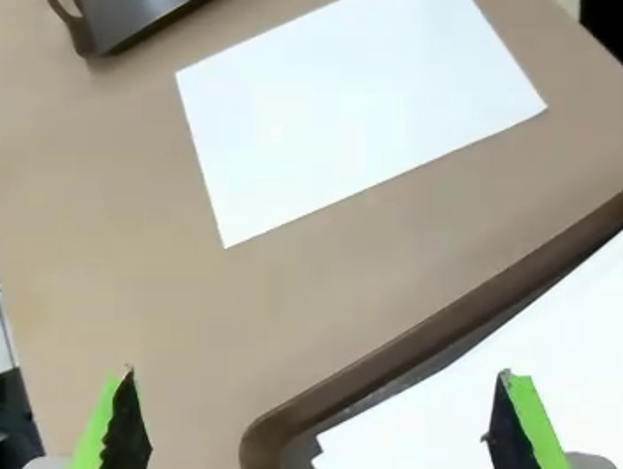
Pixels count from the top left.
The actual distance between pixel x=386, y=362 and the sheet @ x=356, y=96 is close to 24.2 cm.
Pixel x=409, y=145 and pixel x=243, y=189 are 14.5 cm apart.
From the camera's viewpoint, the farther of pixel x=46, y=119 and the sheet @ x=356, y=96 is pixel x=46, y=119.
Along the camera's viewing axis, pixel x=189, y=171 is 56.7 cm out.
Comparing pixel x=409, y=145 and pixel x=386, y=362, the more distant object is pixel x=409, y=145.
